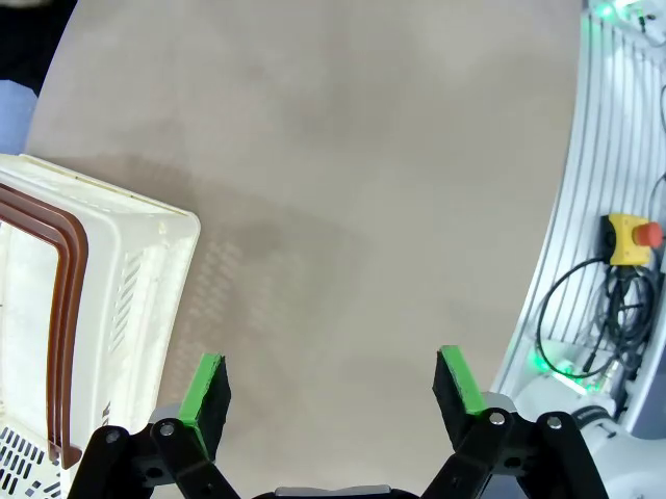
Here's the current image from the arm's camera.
**Question:** For this image, determine the depth of the spot at (184, 157). [cm] Tell me briefly.
**Answer:** Estimated at 33.7 cm.

**Question:** What depth would a depth sensor at the camera report for the spot at (312, 117)? [cm] Tell me briefly.
**Answer:** Depth: 33.8 cm.

**Question:** How far away does the spot at (385, 175) sit from the point where this was shot? [cm] Tell me briefly.
**Answer:** Maybe 34.9 cm.

**Question:** Looking at this photo, what's the depth of the spot at (245, 290)? [cm] Tell me briefly.
**Answer:** Its depth is about 35.6 cm.

**Question:** What is the distance between the camera and the spot at (229, 109)? [cm] Tell me briefly.
**Answer:** 33.3 cm from the camera.

